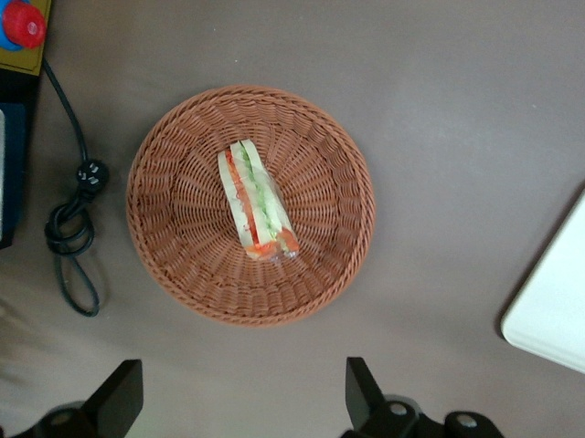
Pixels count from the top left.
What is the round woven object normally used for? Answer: Holding or serving items such as food.
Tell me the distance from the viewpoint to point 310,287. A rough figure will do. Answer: Its depth is about 18 inches.
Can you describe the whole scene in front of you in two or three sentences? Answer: A round reddish-brown wicker basket sits on a plain grey surface, with a wrapped sandwich-like item inside it. To the left are a coiled black cable and part of a device with a red button on a yellow panel, and a white flat object with rounded corners is partly visible on the right. Two black gripper fingers show at the bottom edge.
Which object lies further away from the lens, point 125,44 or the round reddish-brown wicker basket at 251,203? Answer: Point 125,44 is more distant.
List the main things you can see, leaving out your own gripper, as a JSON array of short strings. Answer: ["round wicker basket", "wrapped sandwich-like item", "black cable", "red button on a yellow panel", "white flat object"]
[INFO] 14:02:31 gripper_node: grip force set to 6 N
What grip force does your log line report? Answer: 6 N
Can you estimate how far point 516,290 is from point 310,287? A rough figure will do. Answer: About 12 inches.
